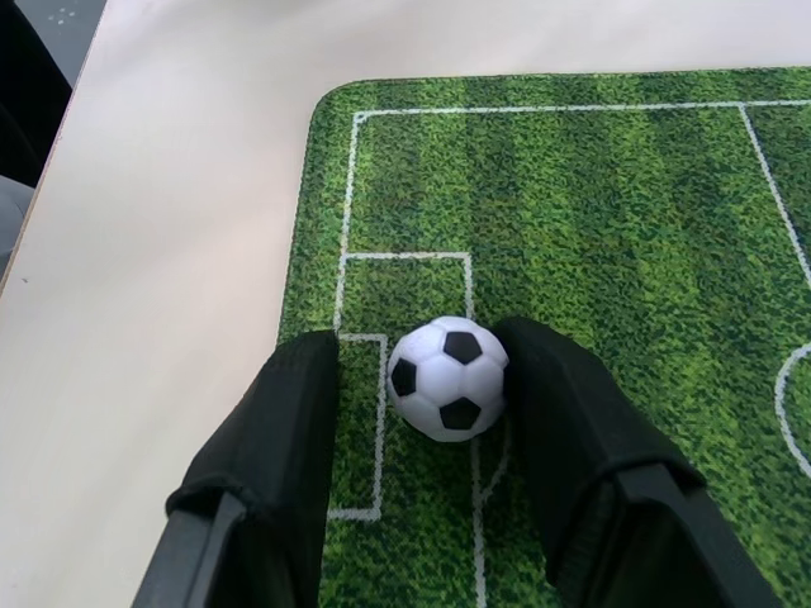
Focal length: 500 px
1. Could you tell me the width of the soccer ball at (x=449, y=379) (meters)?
0.020 m.
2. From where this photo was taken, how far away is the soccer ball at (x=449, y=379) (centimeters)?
8.2 cm.
